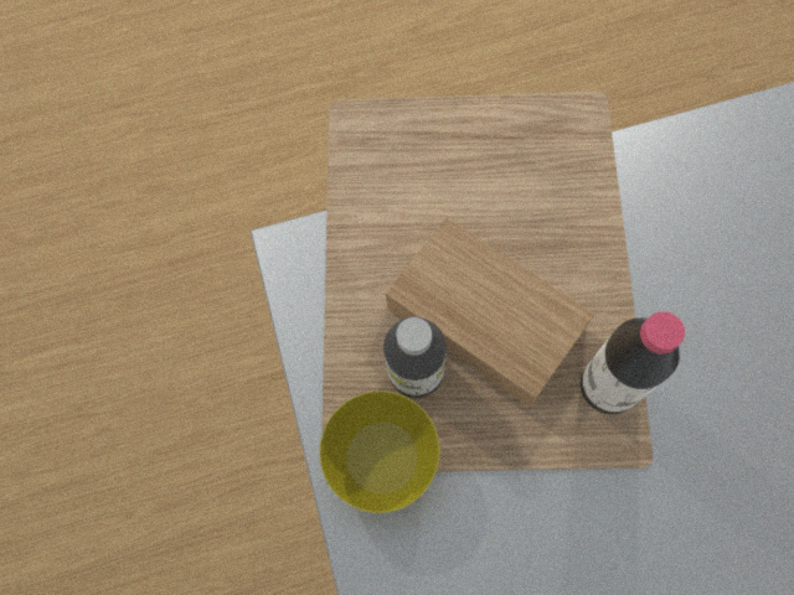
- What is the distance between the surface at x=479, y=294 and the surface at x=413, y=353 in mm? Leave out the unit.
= 126
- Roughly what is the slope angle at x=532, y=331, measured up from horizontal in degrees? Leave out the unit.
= 0
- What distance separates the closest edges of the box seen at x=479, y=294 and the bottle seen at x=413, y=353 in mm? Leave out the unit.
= 8
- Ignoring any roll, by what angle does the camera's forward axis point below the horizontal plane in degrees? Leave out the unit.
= 70
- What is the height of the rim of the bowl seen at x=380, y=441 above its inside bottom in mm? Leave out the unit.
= 48
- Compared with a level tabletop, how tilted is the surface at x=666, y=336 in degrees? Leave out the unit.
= 0
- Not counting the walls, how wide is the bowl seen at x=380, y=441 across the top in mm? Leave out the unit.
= 107
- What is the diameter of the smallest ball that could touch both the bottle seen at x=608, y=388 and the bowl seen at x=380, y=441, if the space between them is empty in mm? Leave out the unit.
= 152
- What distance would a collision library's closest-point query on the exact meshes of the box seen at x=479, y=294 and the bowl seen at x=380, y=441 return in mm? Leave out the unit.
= 72
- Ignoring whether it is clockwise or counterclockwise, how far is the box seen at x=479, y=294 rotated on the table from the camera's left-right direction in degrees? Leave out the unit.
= 37
